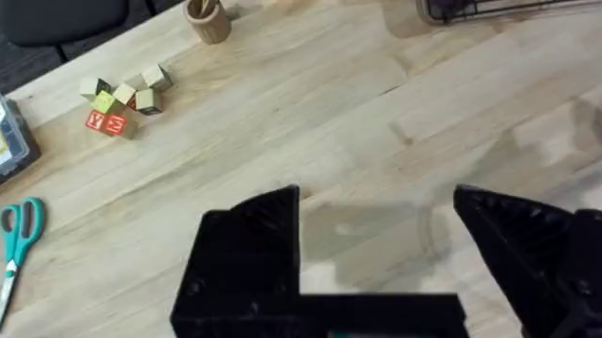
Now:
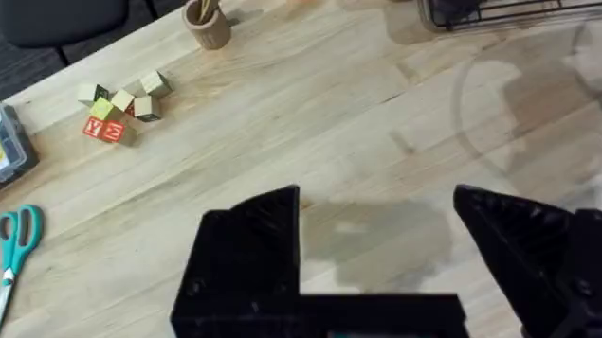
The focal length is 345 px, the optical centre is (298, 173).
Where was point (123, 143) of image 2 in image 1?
[125, 136]
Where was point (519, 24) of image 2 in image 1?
[514, 16]
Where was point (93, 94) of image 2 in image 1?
[95, 88]
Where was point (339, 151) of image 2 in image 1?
[339, 142]
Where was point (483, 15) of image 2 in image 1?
[479, 8]
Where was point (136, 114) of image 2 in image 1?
[138, 107]
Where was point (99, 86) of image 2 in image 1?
[100, 80]
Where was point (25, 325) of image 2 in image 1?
[28, 316]
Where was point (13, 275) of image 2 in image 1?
[16, 266]
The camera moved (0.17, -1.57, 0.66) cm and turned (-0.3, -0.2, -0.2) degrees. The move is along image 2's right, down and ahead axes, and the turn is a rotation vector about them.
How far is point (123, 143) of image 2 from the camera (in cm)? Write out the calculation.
In image 1: (125, 136)
Lens distortion: small
Corrected for the turn = (125, 136) rotated by (0.3, 0.2, 0.2) degrees = (127, 134)
Shift in y = 134 − 143 = -9 px, too small to triangulate
Depth ≈ 54.2 cm
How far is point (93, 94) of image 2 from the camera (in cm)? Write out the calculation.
In image 1: (95, 88)
Lens distortion: small
Corrected for the turn = (95, 88) rotated by (0.3, 0.2, 0.2) degrees = (97, 86)
Shift in y = 86 − 94 = -8 px, too small to triangulate
Depth ≈ 55.0 cm
